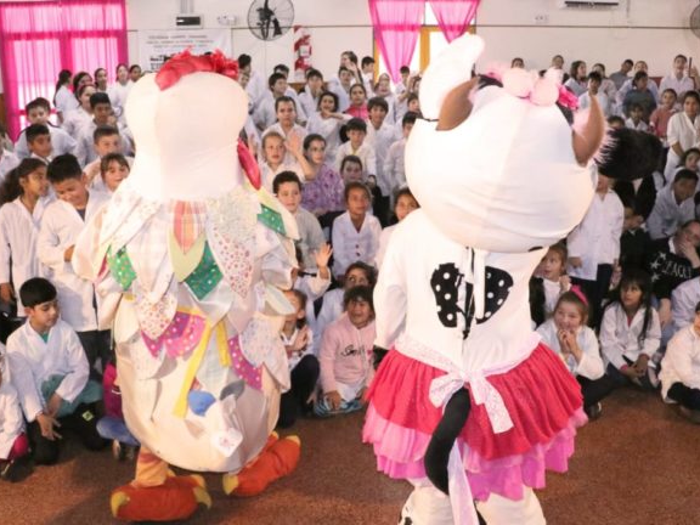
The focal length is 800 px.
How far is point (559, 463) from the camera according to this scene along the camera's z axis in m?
2.12

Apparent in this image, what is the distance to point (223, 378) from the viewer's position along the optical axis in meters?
2.35

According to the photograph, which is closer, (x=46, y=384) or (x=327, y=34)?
(x=46, y=384)

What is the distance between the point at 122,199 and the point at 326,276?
1.21m

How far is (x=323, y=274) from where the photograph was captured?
3.29 metres

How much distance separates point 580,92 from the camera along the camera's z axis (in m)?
9.64

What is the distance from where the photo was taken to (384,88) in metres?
8.93

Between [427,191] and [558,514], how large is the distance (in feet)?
4.65

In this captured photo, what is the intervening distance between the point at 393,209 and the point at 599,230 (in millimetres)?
1720

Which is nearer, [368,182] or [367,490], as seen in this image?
[367,490]

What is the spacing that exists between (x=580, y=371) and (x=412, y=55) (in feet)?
28.2

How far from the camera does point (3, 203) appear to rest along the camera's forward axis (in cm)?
385

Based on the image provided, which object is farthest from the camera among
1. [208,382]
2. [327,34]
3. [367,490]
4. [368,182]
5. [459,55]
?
[327,34]

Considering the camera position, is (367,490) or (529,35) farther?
(529,35)

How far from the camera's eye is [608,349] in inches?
149

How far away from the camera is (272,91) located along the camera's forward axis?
7.95 meters

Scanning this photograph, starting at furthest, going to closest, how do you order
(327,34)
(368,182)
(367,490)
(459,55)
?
(327,34) > (368,182) > (367,490) > (459,55)

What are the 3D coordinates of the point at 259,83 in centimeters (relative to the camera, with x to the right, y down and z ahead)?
(-97, -192, 852)

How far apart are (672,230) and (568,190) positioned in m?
3.64

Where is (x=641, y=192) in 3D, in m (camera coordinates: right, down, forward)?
(1.89, -0.45, 5.21)

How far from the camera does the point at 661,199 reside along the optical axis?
5143mm

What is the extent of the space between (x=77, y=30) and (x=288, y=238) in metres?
8.68

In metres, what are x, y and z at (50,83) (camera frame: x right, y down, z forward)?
(-3.86, -2.31, 10.21)
